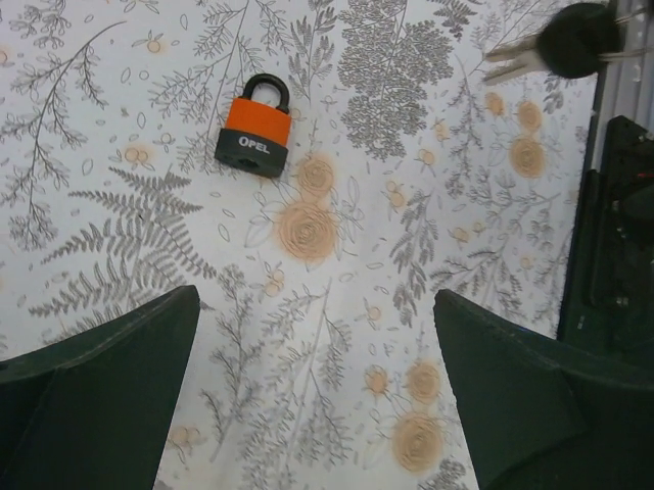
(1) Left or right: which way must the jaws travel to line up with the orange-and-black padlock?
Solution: left
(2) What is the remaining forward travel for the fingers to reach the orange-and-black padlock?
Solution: Looks like 5.3 inches.
